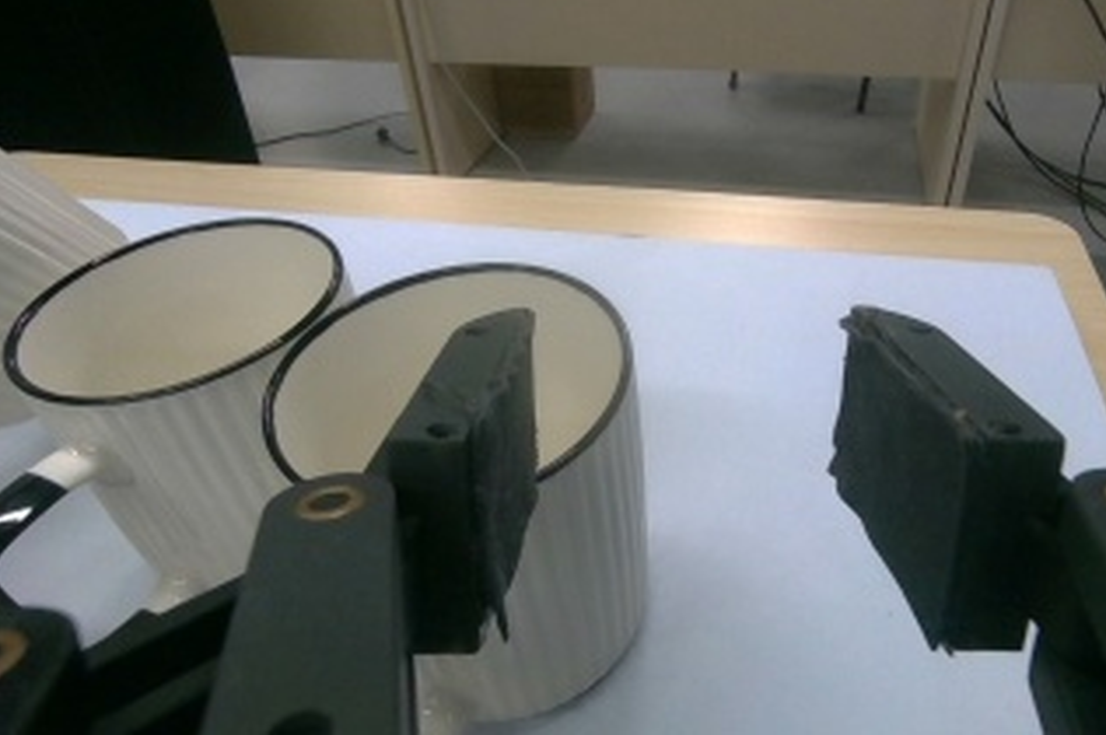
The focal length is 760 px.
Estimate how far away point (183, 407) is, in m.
0.18
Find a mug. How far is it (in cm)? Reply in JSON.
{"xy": [145, 344], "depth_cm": 24.0}
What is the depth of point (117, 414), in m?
0.18
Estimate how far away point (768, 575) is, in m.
0.24
